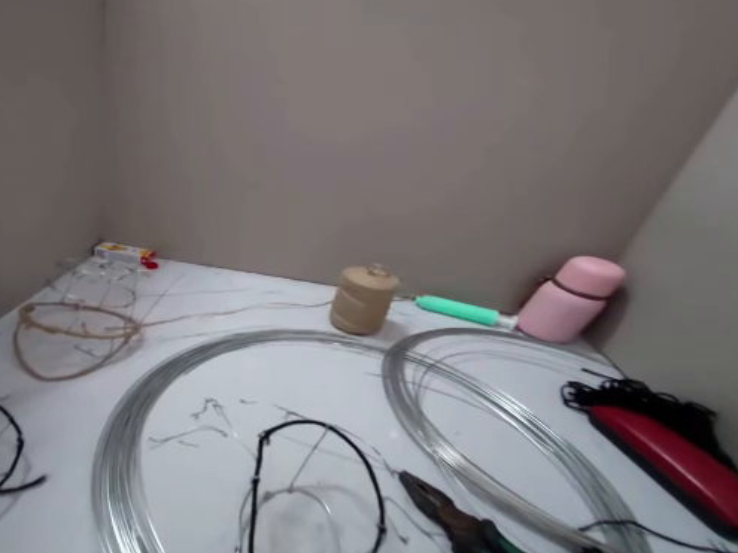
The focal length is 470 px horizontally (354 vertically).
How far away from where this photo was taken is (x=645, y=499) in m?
0.538

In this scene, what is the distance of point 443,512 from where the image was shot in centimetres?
43.3

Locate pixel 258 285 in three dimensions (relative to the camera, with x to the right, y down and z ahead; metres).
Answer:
(-0.180, 0.020, 0.763)

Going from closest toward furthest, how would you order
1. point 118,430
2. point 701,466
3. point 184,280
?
point 118,430
point 701,466
point 184,280

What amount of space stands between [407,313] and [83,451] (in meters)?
0.524

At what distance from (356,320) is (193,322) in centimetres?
22.1

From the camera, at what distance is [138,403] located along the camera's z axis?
0.441 m

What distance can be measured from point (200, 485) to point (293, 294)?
0.418 m

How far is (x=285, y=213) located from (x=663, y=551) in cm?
94.4

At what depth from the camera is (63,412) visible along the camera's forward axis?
402 millimetres

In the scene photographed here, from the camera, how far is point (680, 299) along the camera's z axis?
0.702 meters

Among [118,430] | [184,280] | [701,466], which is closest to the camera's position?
[118,430]

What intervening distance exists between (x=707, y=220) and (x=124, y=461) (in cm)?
73.6

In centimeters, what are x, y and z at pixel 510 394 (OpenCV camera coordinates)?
(15.0, 17.8, 64.2)

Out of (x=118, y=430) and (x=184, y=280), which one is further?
(x=184, y=280)

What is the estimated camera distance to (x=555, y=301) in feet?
2.569

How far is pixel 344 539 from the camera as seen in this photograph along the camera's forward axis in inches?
15.38

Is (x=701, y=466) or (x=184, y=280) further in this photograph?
(x=184, y=280)

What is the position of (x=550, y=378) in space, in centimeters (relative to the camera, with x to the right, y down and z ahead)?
(21.0, 16.6, 70.3)

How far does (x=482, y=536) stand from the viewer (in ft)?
1.370

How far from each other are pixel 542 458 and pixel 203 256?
27.28 inches

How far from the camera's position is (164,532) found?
1.123 ft
